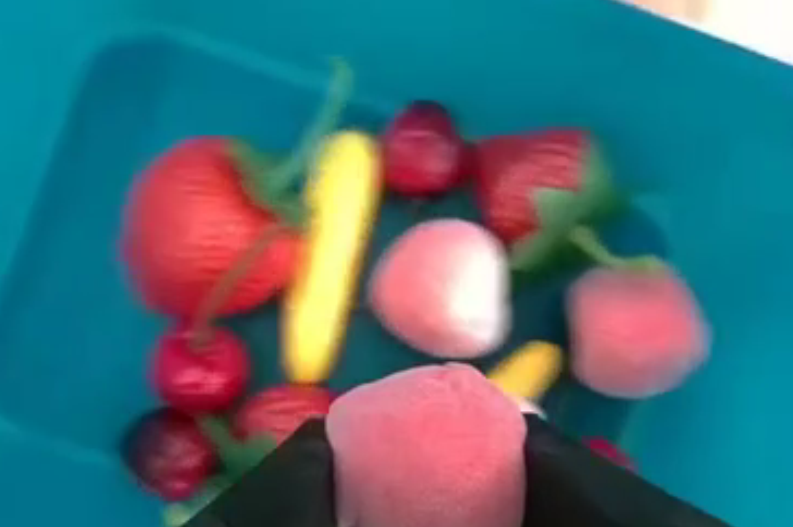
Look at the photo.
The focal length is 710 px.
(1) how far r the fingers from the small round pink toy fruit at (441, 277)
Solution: 5.4 cm
